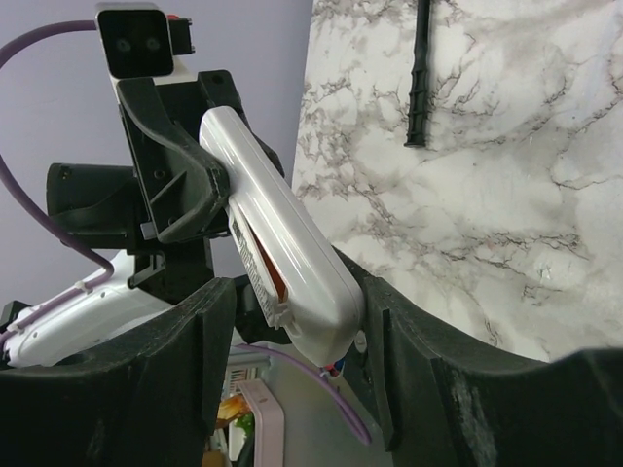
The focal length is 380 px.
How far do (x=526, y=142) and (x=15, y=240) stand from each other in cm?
73.7

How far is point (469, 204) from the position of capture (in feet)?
1.062

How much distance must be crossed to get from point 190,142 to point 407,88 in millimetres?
289

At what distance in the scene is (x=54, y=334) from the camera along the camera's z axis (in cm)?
38.3

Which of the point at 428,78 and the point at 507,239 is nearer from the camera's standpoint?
the point at 507,239

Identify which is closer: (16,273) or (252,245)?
(252,245)

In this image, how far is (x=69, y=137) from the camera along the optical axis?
0.610m

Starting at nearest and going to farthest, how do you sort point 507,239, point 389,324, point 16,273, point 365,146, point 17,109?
point 389,324, point 507,239, point 365,146, point 17,109, point 16,273

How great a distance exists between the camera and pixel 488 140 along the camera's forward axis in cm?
30.6

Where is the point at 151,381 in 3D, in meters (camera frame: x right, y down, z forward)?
(-0.031, 0.028, 0.073)

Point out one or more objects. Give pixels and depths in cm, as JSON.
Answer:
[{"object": "narrow printed label", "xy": [241, 245], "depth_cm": 17.0}, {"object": "remote control", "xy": [282, 248], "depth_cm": 14.4}]

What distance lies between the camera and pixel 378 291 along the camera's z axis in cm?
12.4

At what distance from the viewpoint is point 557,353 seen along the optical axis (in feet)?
0.827

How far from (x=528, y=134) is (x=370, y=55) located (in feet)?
0.868

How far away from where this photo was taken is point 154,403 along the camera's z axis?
0.242 feet

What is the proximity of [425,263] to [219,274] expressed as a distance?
0.502m

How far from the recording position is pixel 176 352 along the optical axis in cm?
8.6

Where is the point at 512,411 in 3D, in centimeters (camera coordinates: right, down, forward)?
(2.5, 2.2, 4.7)
